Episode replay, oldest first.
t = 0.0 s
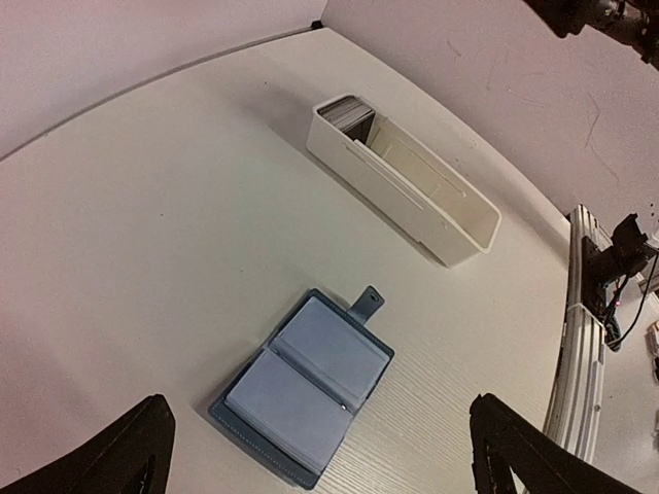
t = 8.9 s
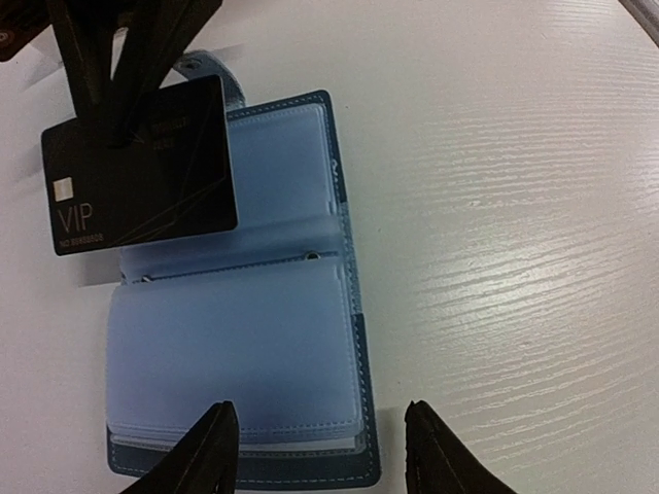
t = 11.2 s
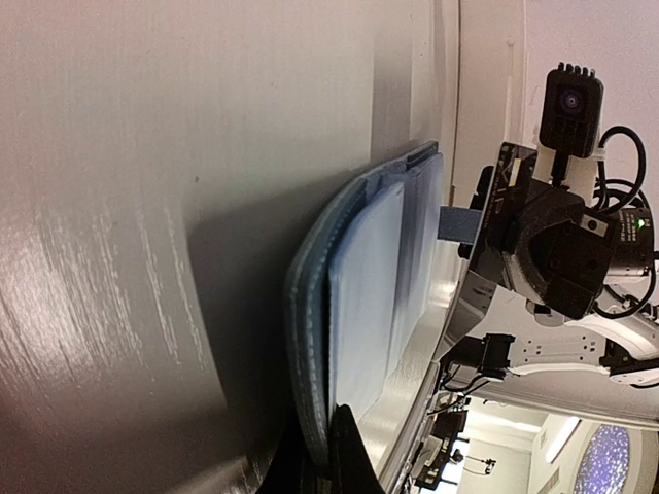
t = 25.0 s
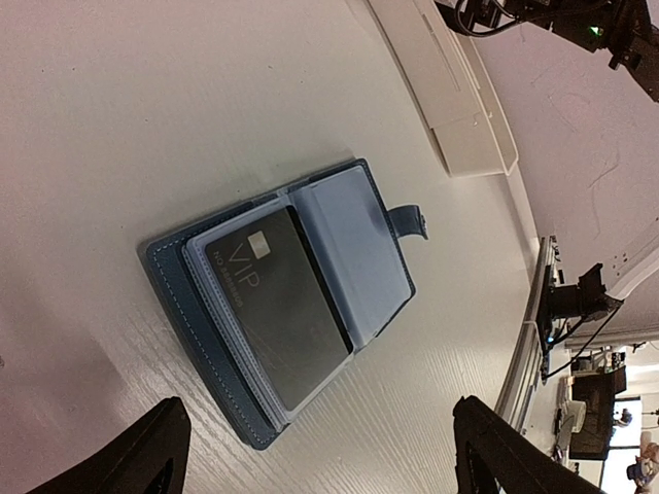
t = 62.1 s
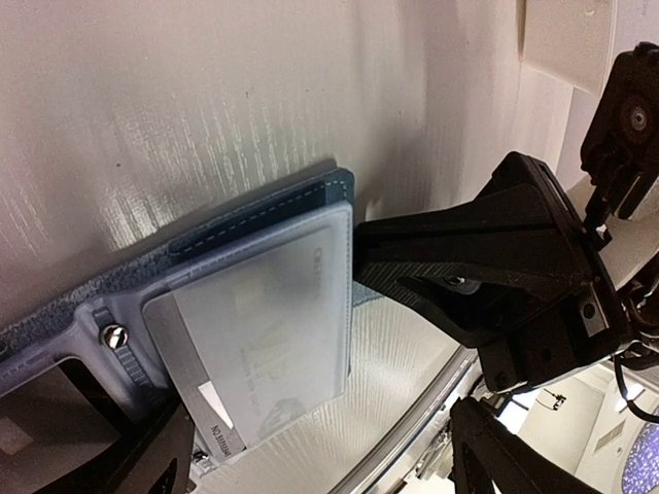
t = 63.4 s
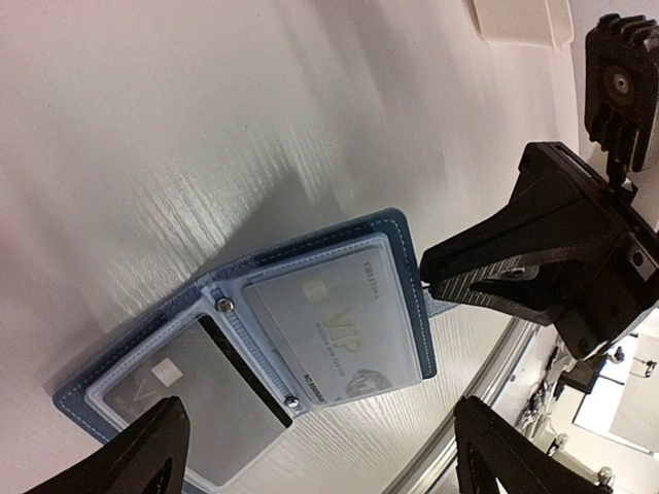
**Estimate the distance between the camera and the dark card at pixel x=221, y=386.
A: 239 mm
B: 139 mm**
B: 139 mm

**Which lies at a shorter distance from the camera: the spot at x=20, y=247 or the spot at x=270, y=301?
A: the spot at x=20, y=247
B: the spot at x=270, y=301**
A: the spot at x=20, y=247

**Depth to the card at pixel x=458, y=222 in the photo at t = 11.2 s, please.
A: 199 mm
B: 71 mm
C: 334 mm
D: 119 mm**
A: 199 mm

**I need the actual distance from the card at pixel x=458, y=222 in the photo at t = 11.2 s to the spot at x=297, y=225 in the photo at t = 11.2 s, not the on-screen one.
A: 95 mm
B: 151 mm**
B: 151 mm

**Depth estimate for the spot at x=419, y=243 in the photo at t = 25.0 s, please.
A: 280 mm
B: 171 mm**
A: 280 mm

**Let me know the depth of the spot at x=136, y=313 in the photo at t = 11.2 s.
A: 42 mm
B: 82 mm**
A: 42 mm

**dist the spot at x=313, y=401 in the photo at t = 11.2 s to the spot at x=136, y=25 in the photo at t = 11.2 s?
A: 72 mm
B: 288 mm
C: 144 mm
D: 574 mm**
A: 72 mm

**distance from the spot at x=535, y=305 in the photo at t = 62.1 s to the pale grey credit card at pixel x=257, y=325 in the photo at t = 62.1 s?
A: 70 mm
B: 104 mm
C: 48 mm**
B: 104 mm

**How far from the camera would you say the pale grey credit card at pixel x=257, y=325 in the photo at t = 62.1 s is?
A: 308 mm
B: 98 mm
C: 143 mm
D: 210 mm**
B: 98 mm

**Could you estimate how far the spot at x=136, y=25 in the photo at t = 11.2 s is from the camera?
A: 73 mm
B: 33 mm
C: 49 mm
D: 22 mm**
B: 33 mm

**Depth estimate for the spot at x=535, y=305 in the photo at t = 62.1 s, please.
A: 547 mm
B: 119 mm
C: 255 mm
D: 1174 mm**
B: 119 mm

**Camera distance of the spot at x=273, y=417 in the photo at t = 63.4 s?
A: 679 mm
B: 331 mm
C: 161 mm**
C: 161 mm

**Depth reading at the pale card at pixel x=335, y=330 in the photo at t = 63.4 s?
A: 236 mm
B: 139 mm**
B: 139 mm

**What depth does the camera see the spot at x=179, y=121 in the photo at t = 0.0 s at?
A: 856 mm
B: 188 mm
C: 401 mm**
C: 401 mm

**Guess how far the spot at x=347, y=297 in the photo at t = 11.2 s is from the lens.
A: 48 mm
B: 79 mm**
B: 79 mm

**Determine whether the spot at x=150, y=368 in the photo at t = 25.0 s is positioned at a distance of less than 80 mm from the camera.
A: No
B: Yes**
A: No

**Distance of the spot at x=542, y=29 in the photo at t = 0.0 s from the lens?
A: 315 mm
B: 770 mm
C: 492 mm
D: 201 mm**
C: 492 mm

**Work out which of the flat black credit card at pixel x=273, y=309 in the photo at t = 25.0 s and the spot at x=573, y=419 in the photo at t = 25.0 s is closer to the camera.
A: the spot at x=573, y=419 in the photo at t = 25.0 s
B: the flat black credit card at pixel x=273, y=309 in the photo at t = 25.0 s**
B: the flat black credit card at pixel x=273, y=309 in the photo at t = 25.0 s

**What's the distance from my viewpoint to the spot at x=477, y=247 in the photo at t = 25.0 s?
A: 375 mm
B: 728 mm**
A: 375 mm

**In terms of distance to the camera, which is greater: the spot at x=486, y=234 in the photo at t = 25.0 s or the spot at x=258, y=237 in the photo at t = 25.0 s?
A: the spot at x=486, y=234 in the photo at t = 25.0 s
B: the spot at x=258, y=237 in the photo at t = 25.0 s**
A: the spot at x=486, y=234 in the photo at t = 25.0 s

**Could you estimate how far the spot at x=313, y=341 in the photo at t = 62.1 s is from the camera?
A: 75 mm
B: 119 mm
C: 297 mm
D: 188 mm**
B: 119 mm

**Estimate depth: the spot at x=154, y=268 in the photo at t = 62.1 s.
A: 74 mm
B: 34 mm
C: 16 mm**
A: 74 mm

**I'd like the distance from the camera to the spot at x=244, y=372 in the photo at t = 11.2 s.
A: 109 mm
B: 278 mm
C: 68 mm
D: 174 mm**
C: 68 mm

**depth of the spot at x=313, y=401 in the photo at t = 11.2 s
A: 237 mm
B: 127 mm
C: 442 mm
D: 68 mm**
D: 68 mm

